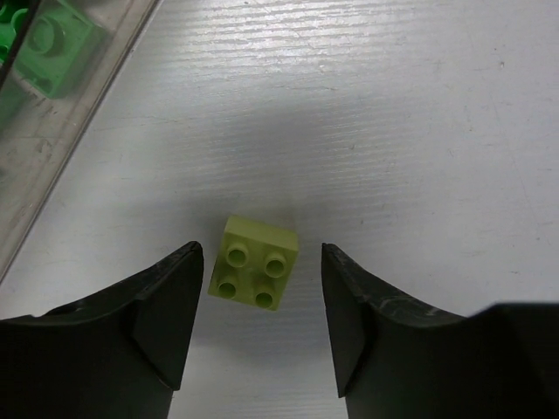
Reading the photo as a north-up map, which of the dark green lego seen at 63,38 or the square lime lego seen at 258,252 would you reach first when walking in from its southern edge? The square lime lego
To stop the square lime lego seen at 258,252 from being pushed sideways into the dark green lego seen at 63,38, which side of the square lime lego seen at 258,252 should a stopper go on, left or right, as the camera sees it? Left
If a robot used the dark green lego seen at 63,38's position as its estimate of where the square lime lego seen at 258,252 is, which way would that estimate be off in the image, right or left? Left
